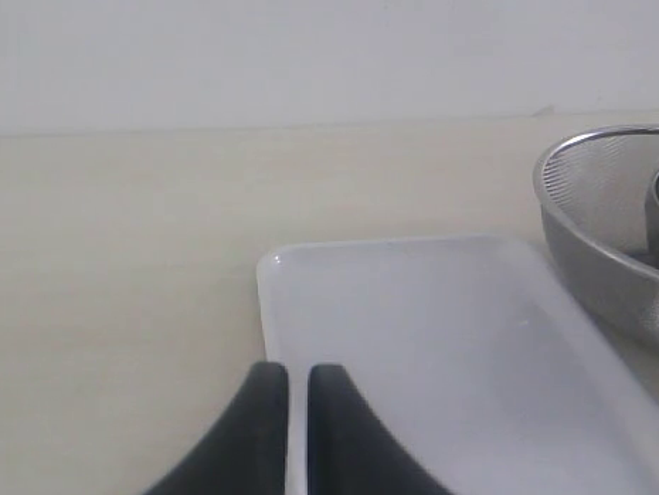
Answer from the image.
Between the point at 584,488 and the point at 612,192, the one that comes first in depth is the point at 584,488.
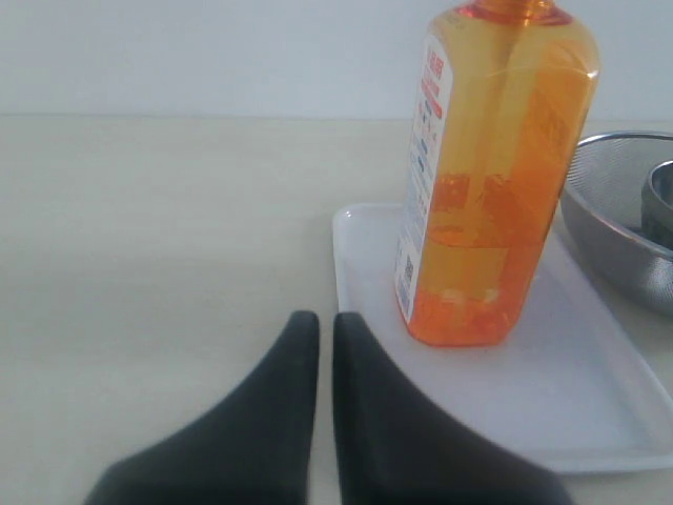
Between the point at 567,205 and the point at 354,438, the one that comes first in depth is the point at 354,438.
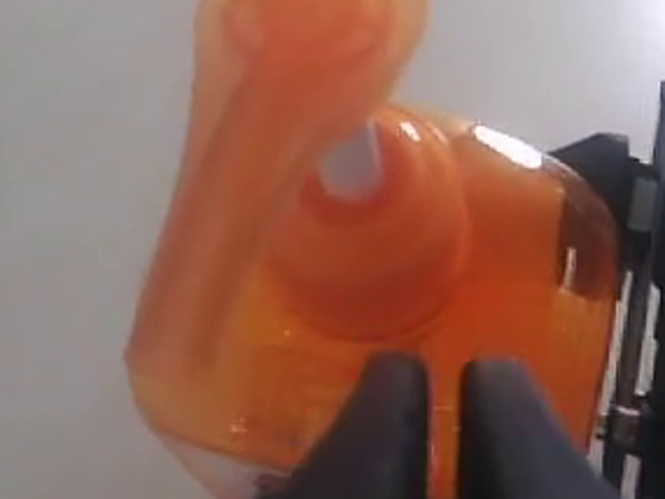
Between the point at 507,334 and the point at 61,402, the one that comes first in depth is the point at 507,334.
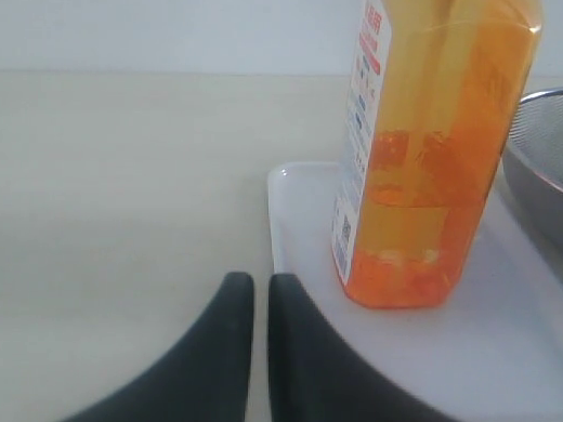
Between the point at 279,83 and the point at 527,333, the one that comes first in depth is the point at 527,333.
